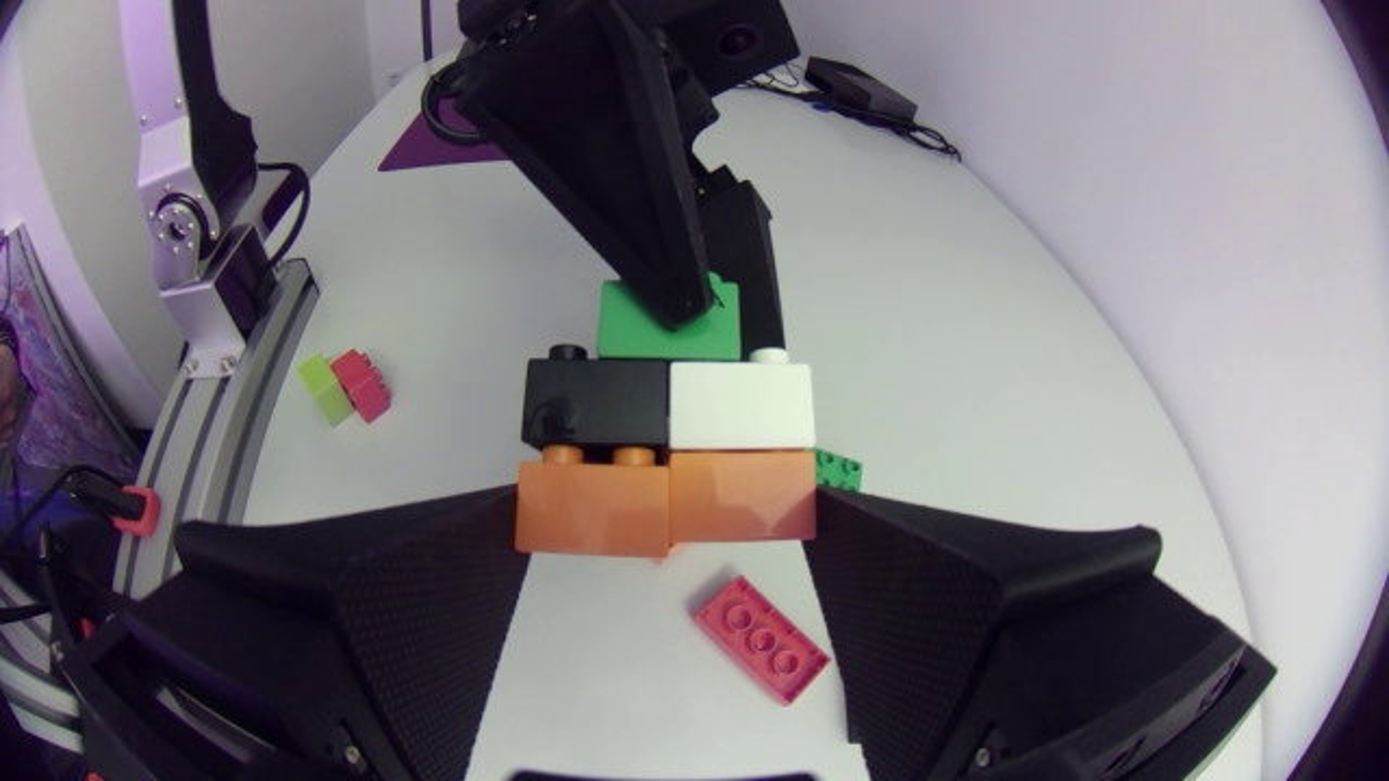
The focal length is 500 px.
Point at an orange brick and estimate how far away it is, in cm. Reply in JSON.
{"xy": [741, 491], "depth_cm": 10.7}
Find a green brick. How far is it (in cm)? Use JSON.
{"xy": [315, 372], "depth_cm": 23.8}
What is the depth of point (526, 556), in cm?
10.7
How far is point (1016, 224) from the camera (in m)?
0.593
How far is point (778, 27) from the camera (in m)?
0.149
